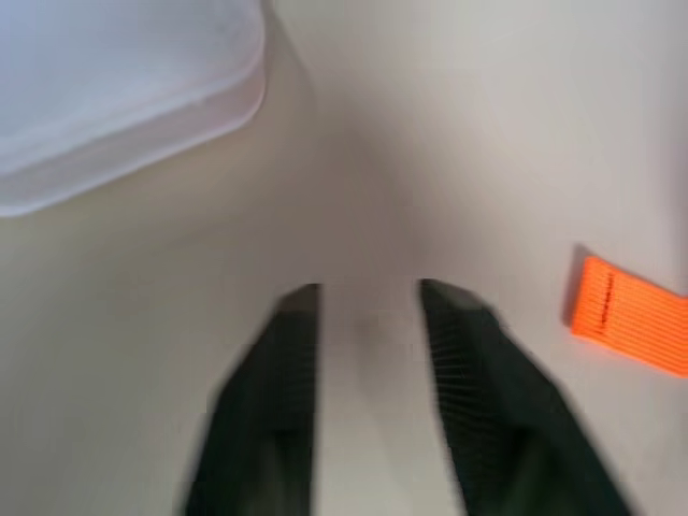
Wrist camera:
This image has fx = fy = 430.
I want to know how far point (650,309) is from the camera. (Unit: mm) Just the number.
132
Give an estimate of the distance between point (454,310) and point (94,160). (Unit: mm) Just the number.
105
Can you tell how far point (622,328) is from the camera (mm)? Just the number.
129
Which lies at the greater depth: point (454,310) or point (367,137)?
point (367,137)
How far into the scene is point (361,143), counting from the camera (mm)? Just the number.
135
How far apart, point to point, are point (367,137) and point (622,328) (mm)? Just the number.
100
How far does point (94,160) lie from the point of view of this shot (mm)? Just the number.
118
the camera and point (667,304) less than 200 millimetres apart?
yes
